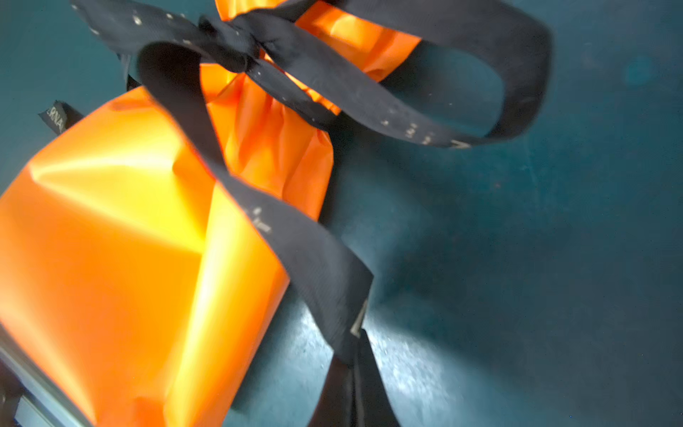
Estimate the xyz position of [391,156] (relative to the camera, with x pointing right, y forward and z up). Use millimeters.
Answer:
(28, 151, 30)

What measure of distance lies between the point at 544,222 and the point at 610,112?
6.2cm

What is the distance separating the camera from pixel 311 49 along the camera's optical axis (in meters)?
0.098

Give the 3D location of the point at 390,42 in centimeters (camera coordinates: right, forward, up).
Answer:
(2.1, 11.6, 7.5)

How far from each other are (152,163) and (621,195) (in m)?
0.220

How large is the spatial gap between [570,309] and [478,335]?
4.6 cm

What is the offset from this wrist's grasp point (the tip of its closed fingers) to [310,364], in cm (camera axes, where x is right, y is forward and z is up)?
(-2.3, 6.0, -4.5)

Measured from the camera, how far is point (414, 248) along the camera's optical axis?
143 mm

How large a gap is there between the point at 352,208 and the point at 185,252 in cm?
9.4

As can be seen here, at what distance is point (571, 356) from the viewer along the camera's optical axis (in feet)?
0.392

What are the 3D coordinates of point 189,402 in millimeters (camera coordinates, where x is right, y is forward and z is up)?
(-72, 110, -84)

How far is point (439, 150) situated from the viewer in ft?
0.470

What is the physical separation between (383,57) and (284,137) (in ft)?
0.202

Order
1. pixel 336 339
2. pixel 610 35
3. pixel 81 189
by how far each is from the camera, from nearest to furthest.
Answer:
pixel 336 339
pixel 81 189
pixel 610 35

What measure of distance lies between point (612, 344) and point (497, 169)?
0.312 feet

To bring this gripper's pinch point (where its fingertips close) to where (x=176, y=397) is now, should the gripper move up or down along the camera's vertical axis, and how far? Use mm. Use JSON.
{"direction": "down", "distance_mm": 31}

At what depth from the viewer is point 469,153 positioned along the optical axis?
0.455 feet

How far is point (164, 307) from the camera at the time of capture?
115 millimetres

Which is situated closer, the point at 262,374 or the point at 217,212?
the point at 217,212

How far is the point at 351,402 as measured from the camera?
0.221ft

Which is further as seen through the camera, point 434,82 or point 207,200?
point 434,82

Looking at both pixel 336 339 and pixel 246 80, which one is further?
pixel 246 80

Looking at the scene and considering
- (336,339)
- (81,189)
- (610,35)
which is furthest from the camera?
(610,35)

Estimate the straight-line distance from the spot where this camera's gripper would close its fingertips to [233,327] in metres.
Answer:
0.055

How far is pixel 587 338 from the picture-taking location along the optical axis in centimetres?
11.8

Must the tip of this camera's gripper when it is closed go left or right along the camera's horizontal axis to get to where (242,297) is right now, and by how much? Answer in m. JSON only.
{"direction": "left", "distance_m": 0.047}

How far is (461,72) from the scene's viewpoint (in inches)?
5.62
